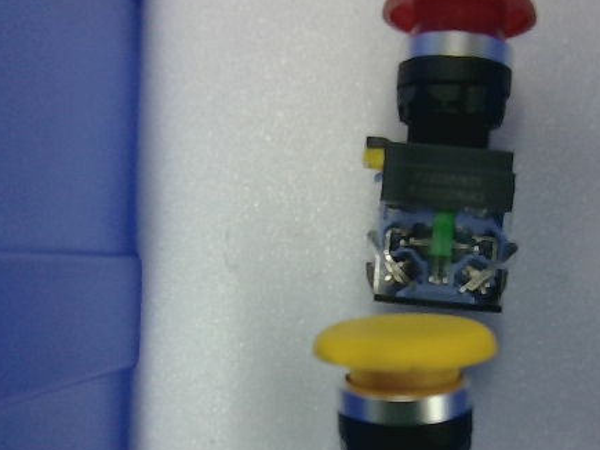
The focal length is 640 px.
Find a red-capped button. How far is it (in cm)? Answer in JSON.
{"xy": [491, 7], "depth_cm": 15.2}
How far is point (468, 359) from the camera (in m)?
0.14
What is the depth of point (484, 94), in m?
0.16
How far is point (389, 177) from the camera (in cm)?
15.6
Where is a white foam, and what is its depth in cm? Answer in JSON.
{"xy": [271, 69], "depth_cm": 18.6}
